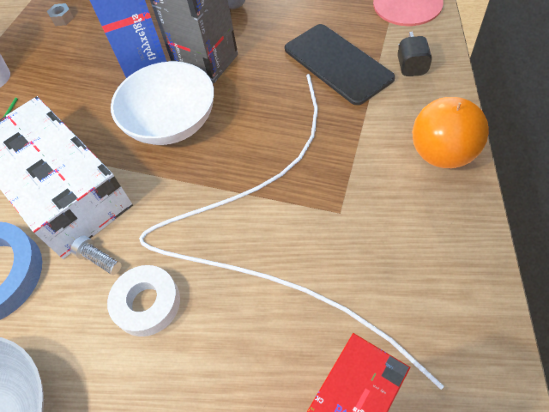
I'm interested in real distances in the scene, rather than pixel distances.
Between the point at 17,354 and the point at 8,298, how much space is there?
2.81 inches

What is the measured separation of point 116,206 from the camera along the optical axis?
0.547m

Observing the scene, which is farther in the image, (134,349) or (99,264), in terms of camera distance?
(99,264)

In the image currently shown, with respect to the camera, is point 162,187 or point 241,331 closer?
point 241,331

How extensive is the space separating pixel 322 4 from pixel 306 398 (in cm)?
57.2

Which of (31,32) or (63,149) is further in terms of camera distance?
(31,32)

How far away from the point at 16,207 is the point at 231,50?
34.8 centimetres

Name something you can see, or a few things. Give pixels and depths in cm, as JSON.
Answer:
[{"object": "phone", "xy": [340, 64], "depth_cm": 65.1}, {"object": "nut", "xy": [60, 15], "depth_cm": 75.0}]

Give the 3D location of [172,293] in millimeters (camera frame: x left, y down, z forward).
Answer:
(104, 89, 485)

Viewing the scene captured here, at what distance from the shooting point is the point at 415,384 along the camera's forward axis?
1.436ft

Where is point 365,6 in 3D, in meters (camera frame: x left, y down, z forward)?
(-0.139, -0.303, 0.723)

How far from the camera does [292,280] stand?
1.645 feet

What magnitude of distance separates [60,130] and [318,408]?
0.441 metres

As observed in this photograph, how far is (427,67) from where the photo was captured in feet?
2.047

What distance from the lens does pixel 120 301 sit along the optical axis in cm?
48.5

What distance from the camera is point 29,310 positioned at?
50.9 cm

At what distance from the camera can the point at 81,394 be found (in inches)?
18.06

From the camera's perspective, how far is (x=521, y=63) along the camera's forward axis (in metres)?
0.692
